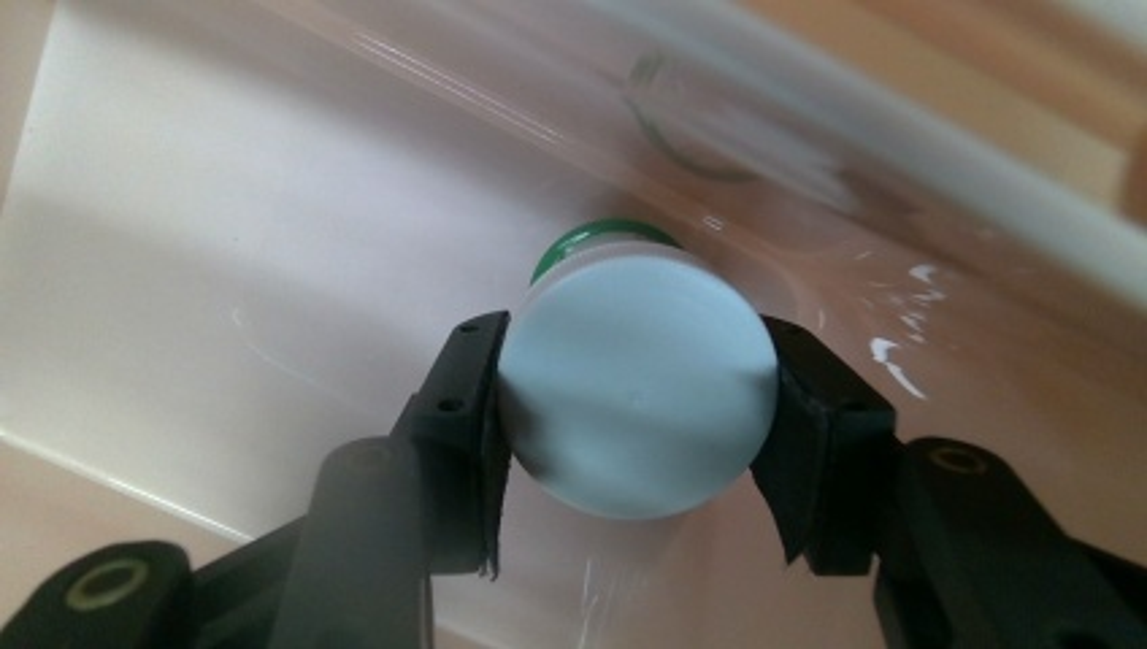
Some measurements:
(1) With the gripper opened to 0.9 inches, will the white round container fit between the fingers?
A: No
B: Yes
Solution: A
